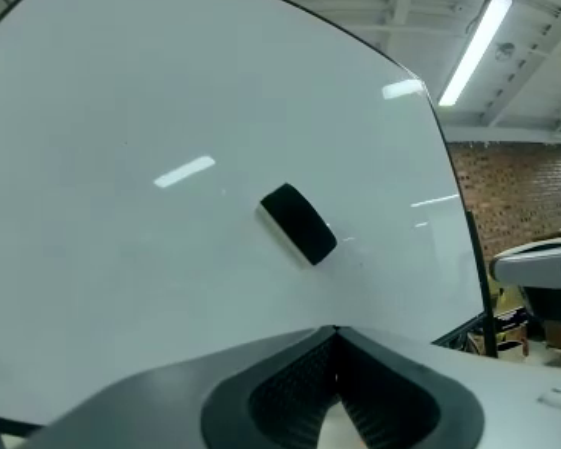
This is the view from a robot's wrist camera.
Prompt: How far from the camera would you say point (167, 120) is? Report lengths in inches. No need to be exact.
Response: 12

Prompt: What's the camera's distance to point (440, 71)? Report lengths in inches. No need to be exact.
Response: 79

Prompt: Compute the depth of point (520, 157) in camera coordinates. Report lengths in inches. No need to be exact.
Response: 88

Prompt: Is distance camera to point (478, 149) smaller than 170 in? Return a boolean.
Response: true

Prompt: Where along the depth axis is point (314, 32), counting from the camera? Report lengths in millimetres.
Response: 526

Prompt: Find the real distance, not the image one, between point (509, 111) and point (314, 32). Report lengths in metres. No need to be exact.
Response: 3.87

